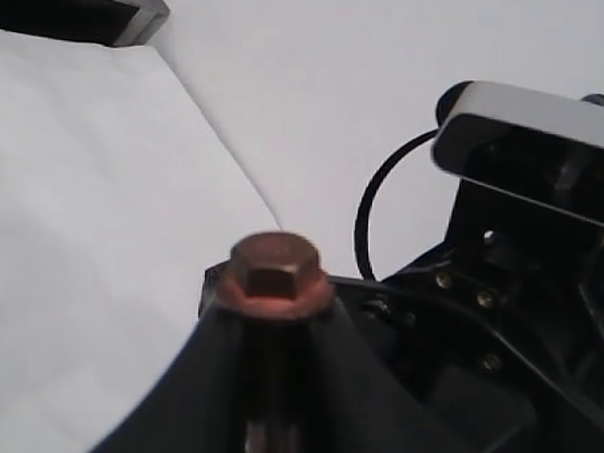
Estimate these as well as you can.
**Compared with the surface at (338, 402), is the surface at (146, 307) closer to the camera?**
Nope.

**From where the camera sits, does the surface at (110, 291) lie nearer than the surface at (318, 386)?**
Nope.

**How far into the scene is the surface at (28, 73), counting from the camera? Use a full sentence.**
The estimated depth of the surface at (28, 73) from the camera is 680 millimeters.

